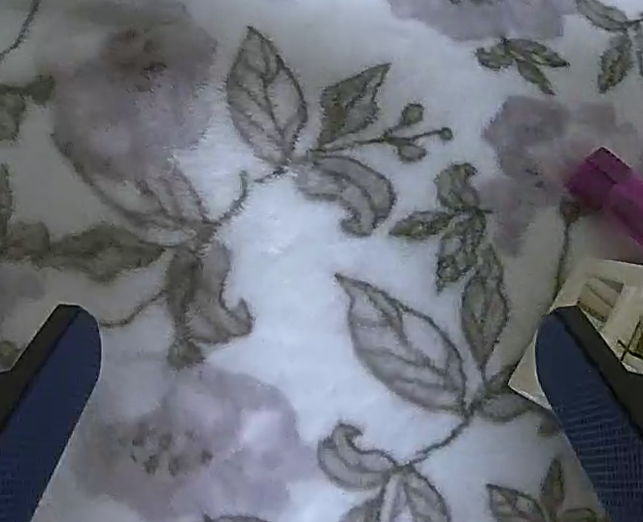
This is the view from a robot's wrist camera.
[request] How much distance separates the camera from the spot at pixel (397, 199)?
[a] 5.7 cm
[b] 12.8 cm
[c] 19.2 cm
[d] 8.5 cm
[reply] c
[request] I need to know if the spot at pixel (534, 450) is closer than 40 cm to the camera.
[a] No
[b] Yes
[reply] b
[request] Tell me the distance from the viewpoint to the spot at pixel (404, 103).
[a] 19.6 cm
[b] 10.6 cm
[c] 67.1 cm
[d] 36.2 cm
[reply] a
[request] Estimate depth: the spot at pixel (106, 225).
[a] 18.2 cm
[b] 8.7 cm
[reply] a
